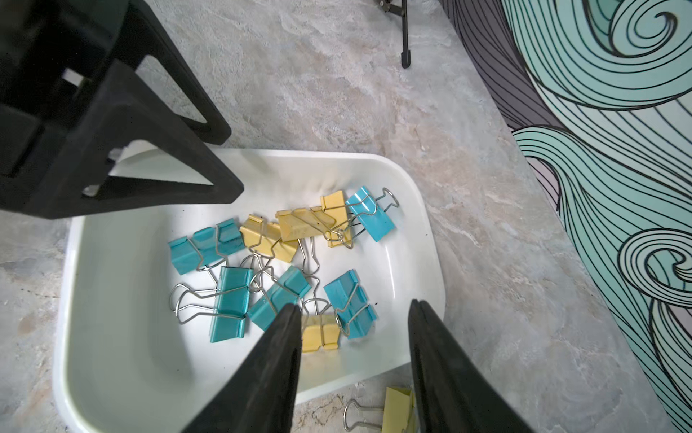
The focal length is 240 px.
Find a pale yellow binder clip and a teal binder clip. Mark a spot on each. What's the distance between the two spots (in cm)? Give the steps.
Pale yellow binder clip: at (263, 239), depth ≈ 22.0 cm
Teal binder clip: at (347, 296), depth ≈ 23.1 cm
Gap across the image ≈ 9.2 cm
Depth gap = 23.1 - 22.0 = 1.1 cm
Distance = sqrt(gap across the image^2 + depth gap^2) = sqrt(9.2^2 + 1.1^2) = 9.3 cm
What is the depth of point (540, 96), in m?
0.41
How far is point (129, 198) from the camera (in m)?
0.11
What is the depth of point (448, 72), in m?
0.47
